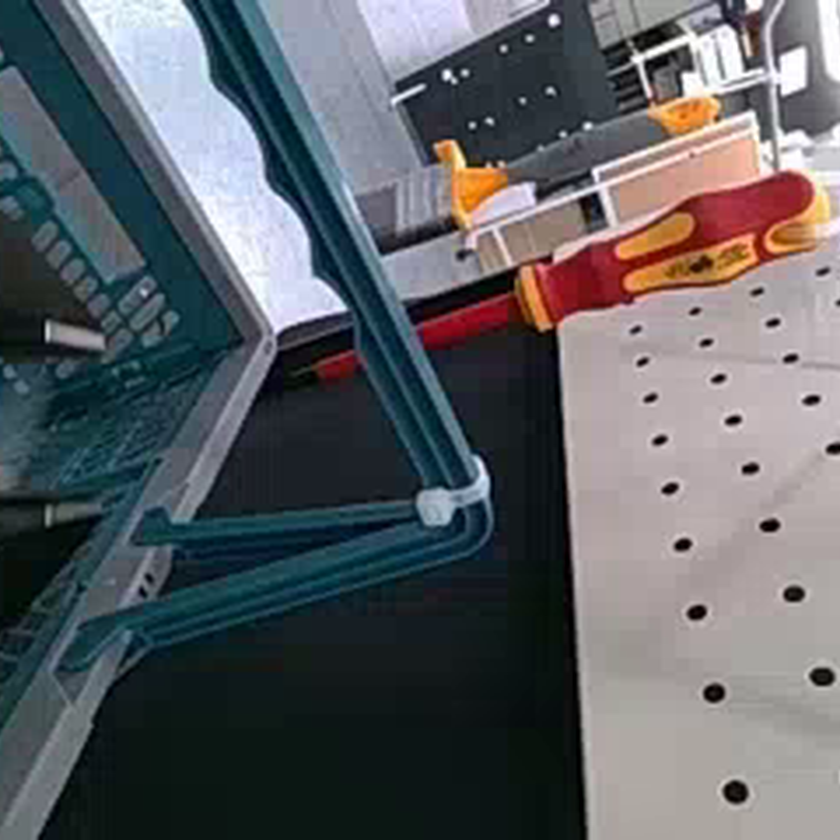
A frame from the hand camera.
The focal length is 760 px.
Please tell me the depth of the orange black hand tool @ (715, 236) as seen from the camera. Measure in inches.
9.3 inches
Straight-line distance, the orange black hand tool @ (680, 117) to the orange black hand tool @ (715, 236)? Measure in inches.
7.1 inches
